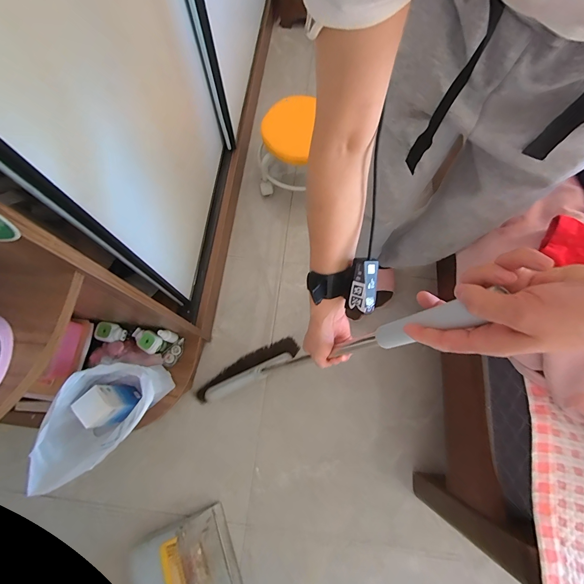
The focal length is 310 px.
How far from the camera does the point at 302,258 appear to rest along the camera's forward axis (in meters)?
1.10

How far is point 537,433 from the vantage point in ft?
1.68

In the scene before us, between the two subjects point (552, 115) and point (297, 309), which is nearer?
point (552, 115)

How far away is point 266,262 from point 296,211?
225 mm

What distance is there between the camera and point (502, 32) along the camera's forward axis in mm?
369

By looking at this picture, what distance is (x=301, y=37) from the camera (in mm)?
1384

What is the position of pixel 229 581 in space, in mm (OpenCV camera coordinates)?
(-167, 770, 833)

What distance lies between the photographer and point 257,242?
3.783ft

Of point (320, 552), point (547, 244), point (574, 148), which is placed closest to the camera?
point (574, 148)

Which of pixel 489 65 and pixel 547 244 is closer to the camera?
pixel 489 65

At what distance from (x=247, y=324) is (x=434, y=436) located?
0.67 m

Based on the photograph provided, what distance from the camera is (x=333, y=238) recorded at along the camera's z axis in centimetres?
38.3

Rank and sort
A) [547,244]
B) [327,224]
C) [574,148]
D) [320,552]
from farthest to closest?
1. [320,552]
2. [547,244]
3. [574,148]
4. [327,224]

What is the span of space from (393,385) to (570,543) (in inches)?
20.11

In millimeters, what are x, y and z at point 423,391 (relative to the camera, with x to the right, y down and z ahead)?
(393, 297, 938)

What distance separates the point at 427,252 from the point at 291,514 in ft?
2.63

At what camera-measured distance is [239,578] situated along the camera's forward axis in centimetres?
83.8

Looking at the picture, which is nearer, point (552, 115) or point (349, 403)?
point (552, 115)

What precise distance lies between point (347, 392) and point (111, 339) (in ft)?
2.27

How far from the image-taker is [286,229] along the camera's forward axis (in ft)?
3.77

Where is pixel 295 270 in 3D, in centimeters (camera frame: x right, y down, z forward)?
(1.2, -7.6, 109.4)

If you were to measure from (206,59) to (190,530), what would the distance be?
1278 millimetres

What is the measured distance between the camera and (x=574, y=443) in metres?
0.50
